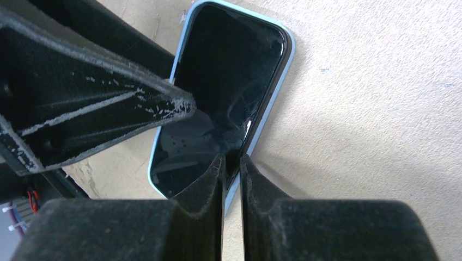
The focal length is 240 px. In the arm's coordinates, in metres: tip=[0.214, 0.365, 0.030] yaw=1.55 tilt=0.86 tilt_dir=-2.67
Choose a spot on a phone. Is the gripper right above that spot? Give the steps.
Phone: pixel (236, 48)
Spot straight below the gripper: (232, 158)
Offset right in the image ~ 0.003 m
Offset up in the image ~ 0.066 m
Image right, in the arm's axes = (cos(yaw), sin(yaw)) = (cos(1.55), sin(1.55)) = (0.021, 1.000)
Image up, in the arm's axes = (-sin(yaw), cos(yaw)) = (-1.000, 0.021)
Move = offset right * image right + offset up * image up = 0.003 * (0.021, 1.000) + 0.066 * (-1.000, 0.021) = (-0.066, 0.004) m
New position = tip + move = (0.214, 0.365) + (-0.066, 0.004) = (0.148, 0.369) m
Length of the move = sqrt((-0.066)**2 + 0.004**2) = 0.066 m
Lined up (within 0.02 m)? 0.066 >= 0.02, so no
